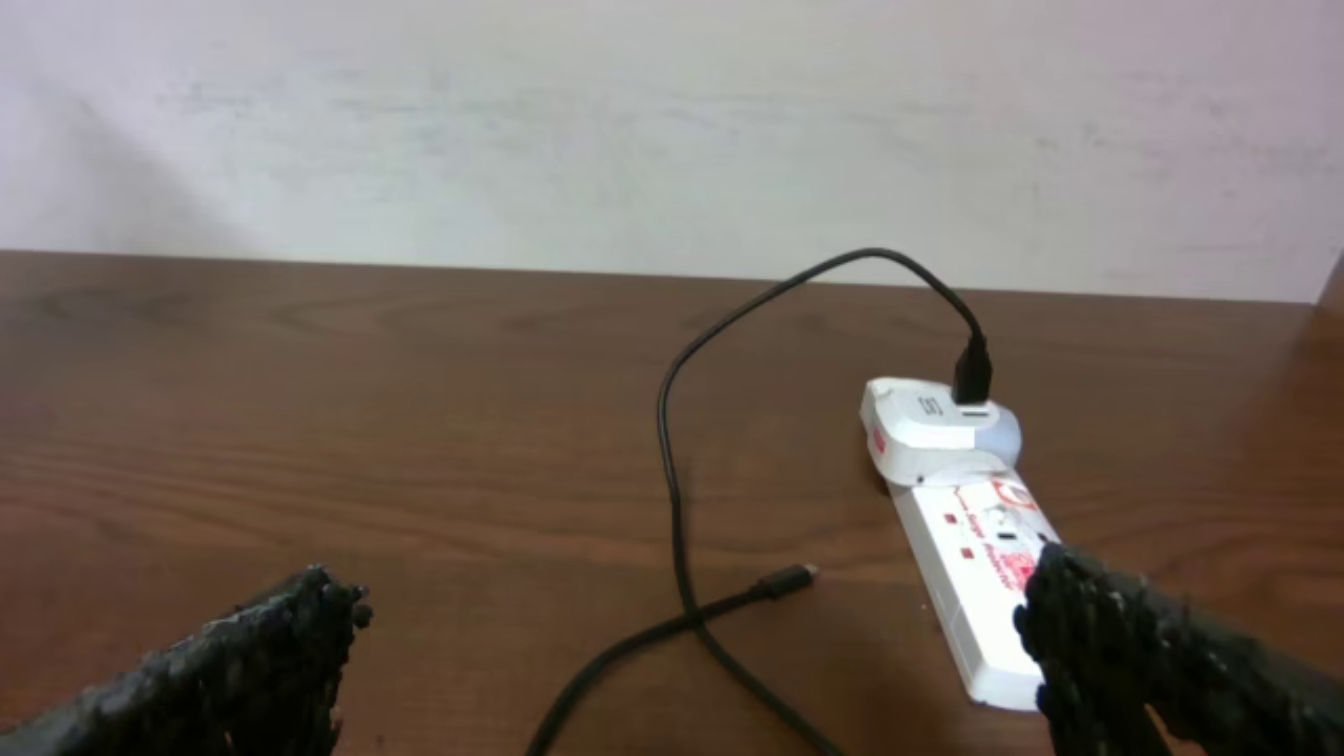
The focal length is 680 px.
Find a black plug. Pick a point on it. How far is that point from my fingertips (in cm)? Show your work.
Where the fingertips would meet: at (664, 624), depth ≈ 9.5 cm
Black plug: at (973, 376), depth ≈ 33.7 cm
Ahead = object depth - fingertip depth = 33.7 - 9.5 = 24.2 cm
Right of the fingertips ≈ 15.3 cm
Down from the fingertips ≈ -3.4 cm
Total distance = √(ahead² + right² + down²) = √(24.2² + 15.3² + (-3.4)²) = 28.8 cm
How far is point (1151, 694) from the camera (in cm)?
7.1
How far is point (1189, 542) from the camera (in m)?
0.338
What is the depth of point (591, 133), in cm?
55.4
